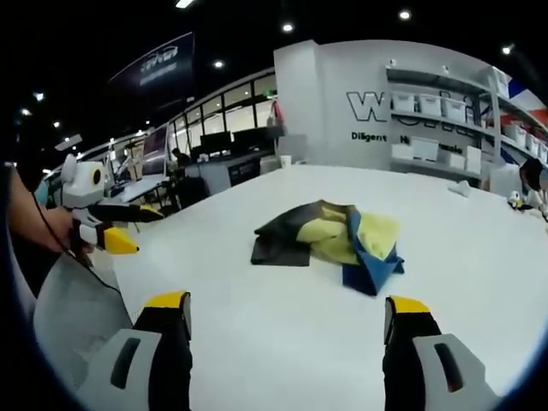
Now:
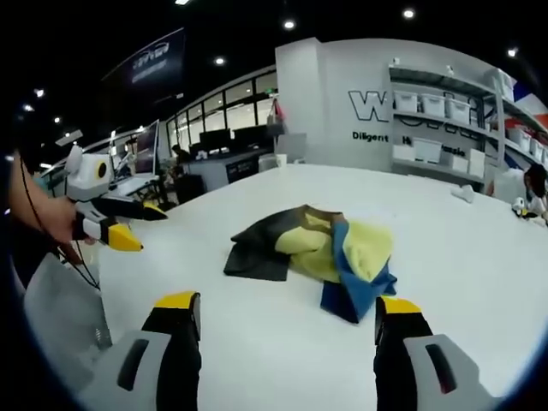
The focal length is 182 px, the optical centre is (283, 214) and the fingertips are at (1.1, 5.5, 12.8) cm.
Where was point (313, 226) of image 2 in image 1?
[330, 217]
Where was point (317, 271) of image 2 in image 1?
[336, 256]
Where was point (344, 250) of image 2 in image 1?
[358, 236]
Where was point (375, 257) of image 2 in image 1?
[385, 241]
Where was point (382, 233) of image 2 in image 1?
[389, 221]
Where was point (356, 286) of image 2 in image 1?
[373, 263]
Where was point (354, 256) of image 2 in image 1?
[367, 241]
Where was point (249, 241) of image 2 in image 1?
[272, 233]
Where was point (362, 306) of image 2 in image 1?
[379, 280]
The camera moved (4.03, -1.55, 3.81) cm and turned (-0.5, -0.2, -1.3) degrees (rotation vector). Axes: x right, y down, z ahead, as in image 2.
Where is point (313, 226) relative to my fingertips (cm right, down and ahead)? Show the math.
In image 1: (330, 217)
Lens distortion: small
Corrected for the turn = (330, 217) rotated by (0.5, 0.2, 1.3) degrees = (331, 216)
Disparity in x = 331 − 313 = 18 px
Pixels from centre = 331 − 283 = 48 px
Depth = (focal length × move right − pixels from centre × move ahead) ÷ disparity = (182 × 4.03 − 48 × 3.81) ÷ 18 = (733.46 − 182.88) ÷ 18 = 550.58 ÷ 18 = 30.6 cm
Right of the camera = (x − centre x) × depth ÷ focal length = (313 − 283) × 30.6 ÷ 182 = 5.0 cm
Down from the camera = (y − centre y) × depth ÷ focal length = (226 − 214) × 30.6 ÷ 182 = 2.0 cm
Offset = (right, down, depth) − fingertips = (5.0, 2.0, 30.6) − (1.1, 5.5, 12.8) = (3.9, -3.5, 17.8) cm
Would the fingertips close on that exact spot? no
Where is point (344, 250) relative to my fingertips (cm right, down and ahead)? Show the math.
In image 1: (358, 236)
Lens distortion: too large to triangulate
Depth ≈ 26.5 cm
Right of the camera ≈ 9.3 cm
Down from the camera ≈ 5.5 cm
Offset = (right, down, depth) − fingertips = (9.3, 5.5, 26.5) − (1.1, 5.5, 12.8) = (8.2, 0.0, 13.7) cm
Would the fingertips close on that exact spot? no
